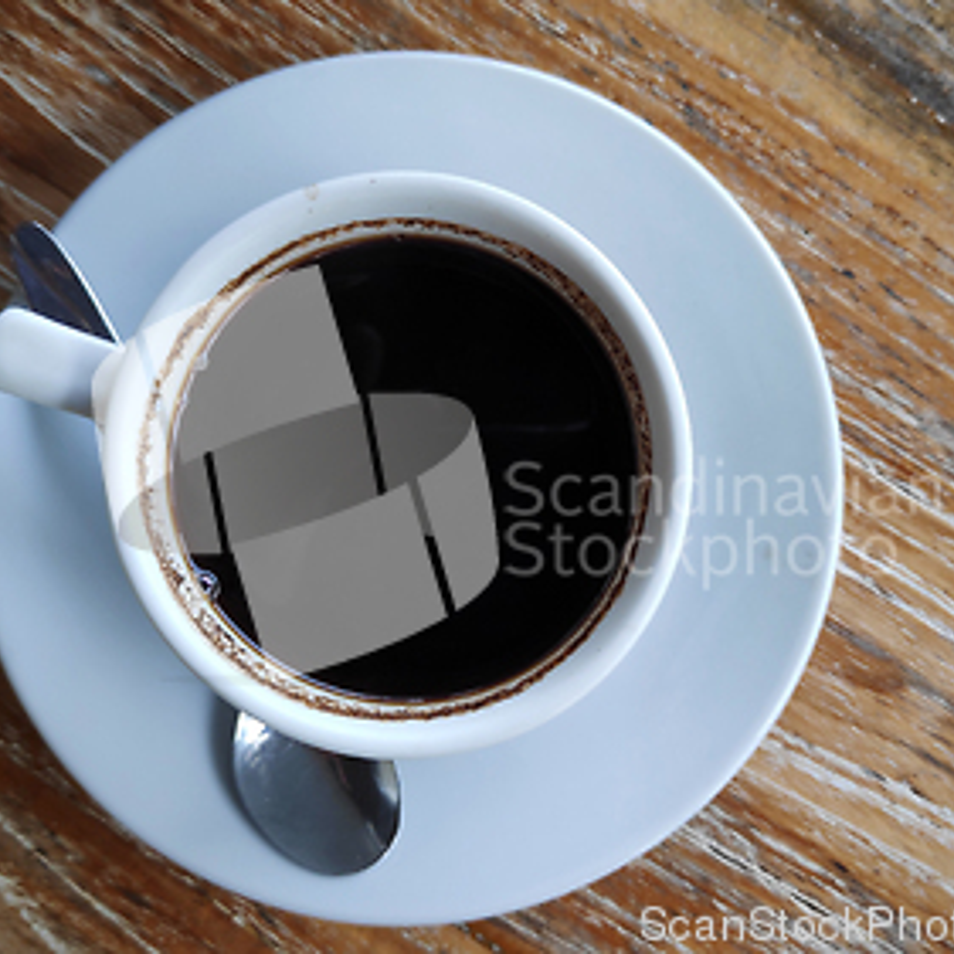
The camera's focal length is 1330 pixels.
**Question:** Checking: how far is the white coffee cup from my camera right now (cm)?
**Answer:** 21.0 cm.

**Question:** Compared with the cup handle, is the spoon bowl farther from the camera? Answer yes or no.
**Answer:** Yes.

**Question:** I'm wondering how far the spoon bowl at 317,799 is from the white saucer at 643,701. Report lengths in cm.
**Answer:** 5.8 cm.

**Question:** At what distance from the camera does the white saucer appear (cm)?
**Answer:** 22.6 cm.

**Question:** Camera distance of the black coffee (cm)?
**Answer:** 22.7 cm.

